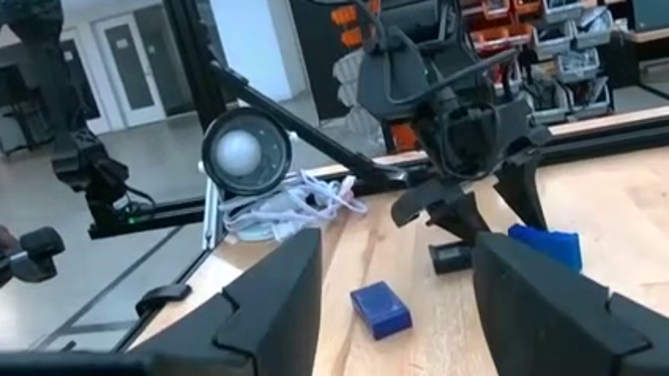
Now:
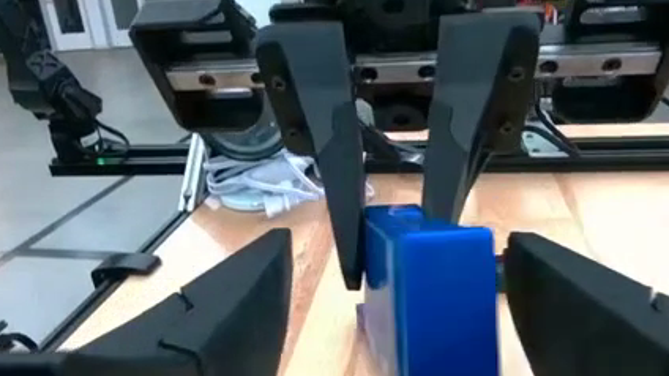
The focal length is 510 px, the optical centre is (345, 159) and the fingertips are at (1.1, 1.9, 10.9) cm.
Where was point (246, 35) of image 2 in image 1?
[242, 94]
